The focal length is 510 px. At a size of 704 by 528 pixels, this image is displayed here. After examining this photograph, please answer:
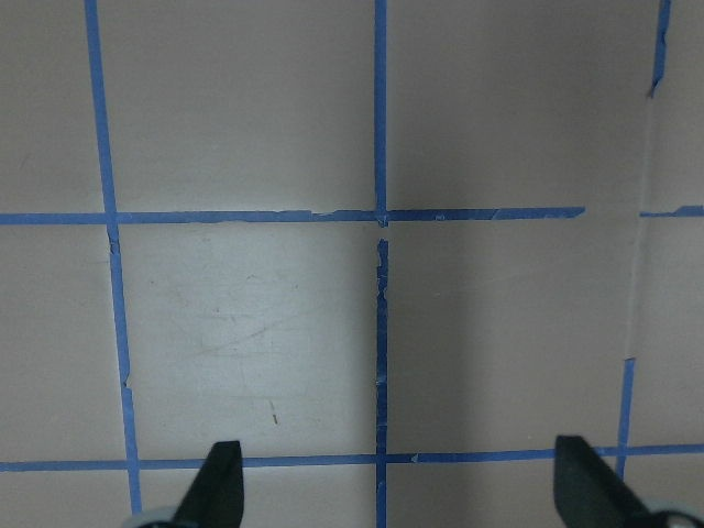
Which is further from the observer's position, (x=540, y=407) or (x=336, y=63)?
(x=540, y=407)

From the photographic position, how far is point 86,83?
43.0 cm

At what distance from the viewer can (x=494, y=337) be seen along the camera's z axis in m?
0.483

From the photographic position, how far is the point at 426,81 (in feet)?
1.441

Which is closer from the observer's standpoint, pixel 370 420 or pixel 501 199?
pixel 501 199

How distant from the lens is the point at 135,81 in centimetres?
43.1

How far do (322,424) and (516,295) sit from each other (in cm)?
22.1

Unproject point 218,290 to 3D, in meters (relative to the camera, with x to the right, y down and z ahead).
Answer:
(-0.125, 0.023, 0.466)

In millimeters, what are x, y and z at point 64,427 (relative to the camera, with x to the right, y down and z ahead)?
(-277, 154, 485)

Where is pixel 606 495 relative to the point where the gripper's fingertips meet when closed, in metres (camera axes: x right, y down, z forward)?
(0.044, -0.006, -0.046)

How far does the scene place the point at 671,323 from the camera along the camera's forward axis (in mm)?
487

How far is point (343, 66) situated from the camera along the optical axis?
17.11 inches

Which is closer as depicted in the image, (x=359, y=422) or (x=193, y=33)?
(x=193, y=33)

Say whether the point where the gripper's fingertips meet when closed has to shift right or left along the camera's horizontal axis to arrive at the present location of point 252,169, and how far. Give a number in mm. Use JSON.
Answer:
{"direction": "left", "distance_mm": 102}

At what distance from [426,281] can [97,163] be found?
308 millimetres

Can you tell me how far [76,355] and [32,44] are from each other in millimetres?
273

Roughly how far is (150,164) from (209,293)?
0.124 meters

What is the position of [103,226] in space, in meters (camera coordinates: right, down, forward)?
(-0.223, -0.036, 0.452)

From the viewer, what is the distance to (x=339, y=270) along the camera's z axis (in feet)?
1.530

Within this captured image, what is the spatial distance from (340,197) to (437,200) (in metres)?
0.087

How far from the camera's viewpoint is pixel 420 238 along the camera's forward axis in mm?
463

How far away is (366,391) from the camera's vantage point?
1.602 feet

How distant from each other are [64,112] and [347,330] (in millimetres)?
310

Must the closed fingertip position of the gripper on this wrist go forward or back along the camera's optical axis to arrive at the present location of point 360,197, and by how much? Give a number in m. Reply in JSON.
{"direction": "forward", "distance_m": 0.295}

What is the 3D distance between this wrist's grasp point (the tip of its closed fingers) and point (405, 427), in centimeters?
35.2
